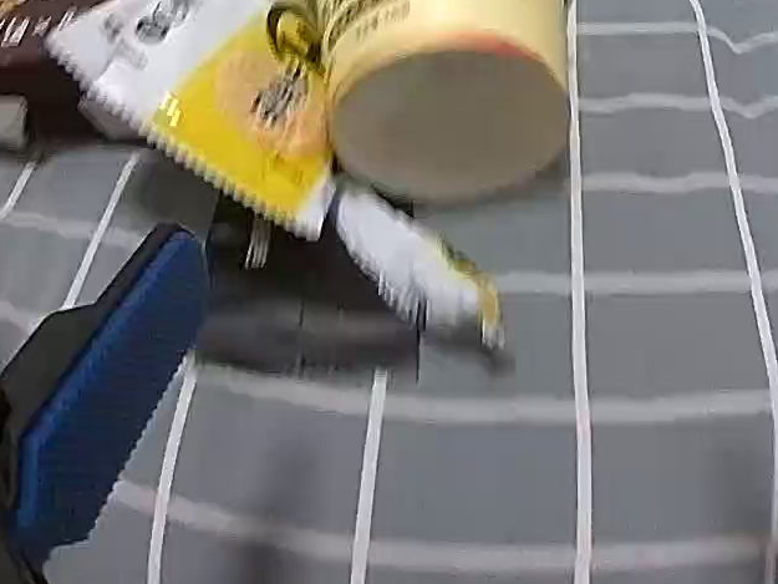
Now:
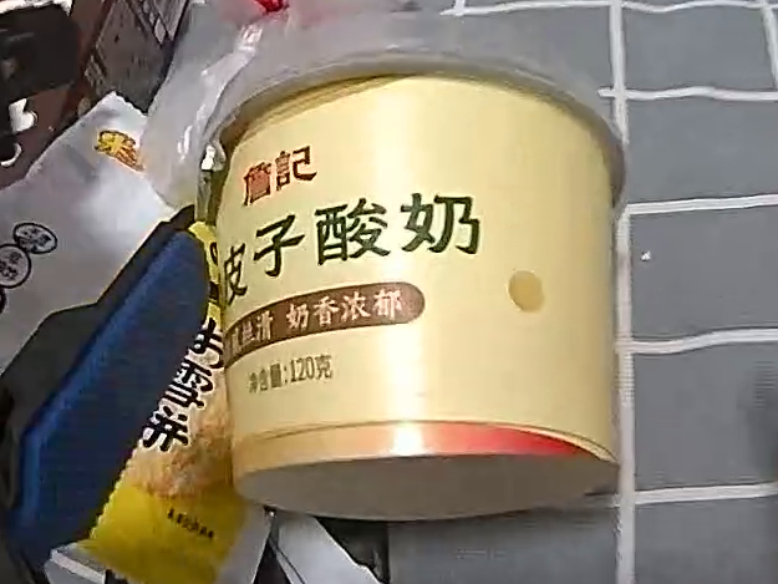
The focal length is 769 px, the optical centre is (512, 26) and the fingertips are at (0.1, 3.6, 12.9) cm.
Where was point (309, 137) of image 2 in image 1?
out of view
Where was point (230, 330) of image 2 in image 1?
[338, 19]
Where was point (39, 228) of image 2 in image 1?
out of view
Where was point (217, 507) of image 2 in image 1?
[308, 159]
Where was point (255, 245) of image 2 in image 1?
out of view
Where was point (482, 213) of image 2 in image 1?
out of view
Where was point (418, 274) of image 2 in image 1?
out of view
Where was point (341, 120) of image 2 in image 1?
out of view
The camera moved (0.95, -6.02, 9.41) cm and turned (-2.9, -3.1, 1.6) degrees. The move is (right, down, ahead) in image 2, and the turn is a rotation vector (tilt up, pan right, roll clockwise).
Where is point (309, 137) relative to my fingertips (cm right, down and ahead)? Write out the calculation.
Match in image 1: out of view, so can't triangulate
Estimated depth ~ 11.8 cm
Right of the camera = (x - centre x) * depth / focal length = (309 - 512) * 11.8 / 769 = -3.1 cm
Down from the camera = (y - centre y) * depth / focal length = (137 - 26) * 11.8 / 769 = 1.7 cm
Offset = (right, down, depth) - fingertips = (-3.1, 1.7, 11.8) - (0.1, 3.6, 12.9) = (-3.2, -1.9, -1.1) cm
Would closing now pinch that exact spot? no
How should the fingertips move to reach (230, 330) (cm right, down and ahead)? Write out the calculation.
Match in image 1: (338, 19)
Lens distortion: too large to triangulate
Estimated depth ~ 11.1 cm
Right of the camera ~ -4.5 cm
Down from the camera ~ 4.9 cm
Offset = (right, down, depth) - fingertips = (-4.5, 4.9, 11.1) - (0.1, 3.6, 12.9) = (-4.6, 1.3, -1.8) cm
Would closing now pinch that exact spot? maybe
